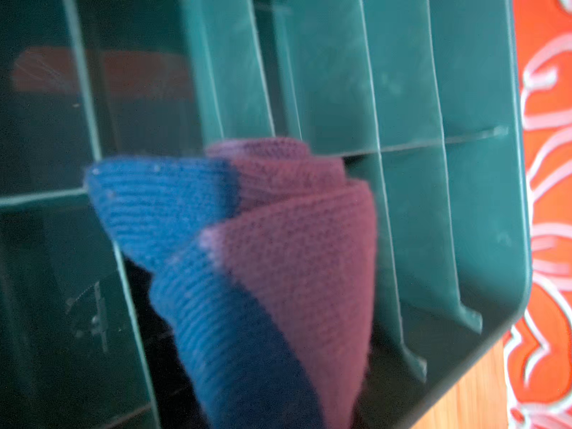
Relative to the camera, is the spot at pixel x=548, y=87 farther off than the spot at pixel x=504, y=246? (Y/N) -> Y.
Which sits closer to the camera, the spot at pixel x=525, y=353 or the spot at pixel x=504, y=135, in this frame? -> spot at pixel x=504, y=135
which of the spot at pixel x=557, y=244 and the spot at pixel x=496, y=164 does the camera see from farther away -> spot at pixel x=557, y=244
